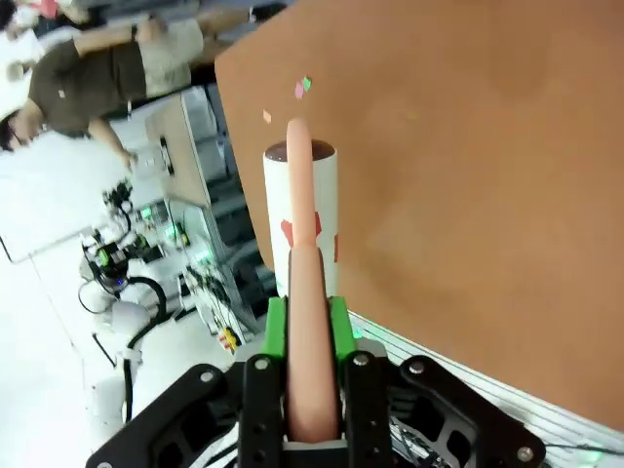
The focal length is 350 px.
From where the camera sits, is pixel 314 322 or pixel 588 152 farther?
pixel 588 152

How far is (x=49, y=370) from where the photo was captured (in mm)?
2768

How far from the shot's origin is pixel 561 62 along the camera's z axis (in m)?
0.240

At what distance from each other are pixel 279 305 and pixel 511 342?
0.382 meters

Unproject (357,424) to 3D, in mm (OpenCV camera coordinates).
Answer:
(12, 49, 85)

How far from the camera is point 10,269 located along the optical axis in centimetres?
239.9

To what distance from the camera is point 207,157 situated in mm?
2516

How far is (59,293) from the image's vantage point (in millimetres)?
2733

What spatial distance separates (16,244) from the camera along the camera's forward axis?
7.411 feet

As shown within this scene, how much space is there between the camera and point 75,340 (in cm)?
292.4

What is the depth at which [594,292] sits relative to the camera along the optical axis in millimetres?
281

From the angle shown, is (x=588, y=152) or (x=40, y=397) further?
(x=40, y=397)

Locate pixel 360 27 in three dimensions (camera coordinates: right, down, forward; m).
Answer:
(0.067, -0.297, 0.429)

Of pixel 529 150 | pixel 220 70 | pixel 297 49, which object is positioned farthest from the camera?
pixel 220 70

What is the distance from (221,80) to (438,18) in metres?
0.693

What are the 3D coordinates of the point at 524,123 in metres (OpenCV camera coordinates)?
(0.214, -0.119, 0.300)

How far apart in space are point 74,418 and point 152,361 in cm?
110.5

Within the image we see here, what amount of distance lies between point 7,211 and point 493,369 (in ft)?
10.901

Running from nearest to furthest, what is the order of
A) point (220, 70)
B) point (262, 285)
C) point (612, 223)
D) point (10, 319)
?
point (612, 223) → point (220, 70) → point (262, 285) → point (10, 319)

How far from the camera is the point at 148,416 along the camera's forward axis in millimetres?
85

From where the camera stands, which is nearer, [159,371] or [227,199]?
[227,199]

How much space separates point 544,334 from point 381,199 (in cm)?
30.2

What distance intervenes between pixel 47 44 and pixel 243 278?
88.63 inches
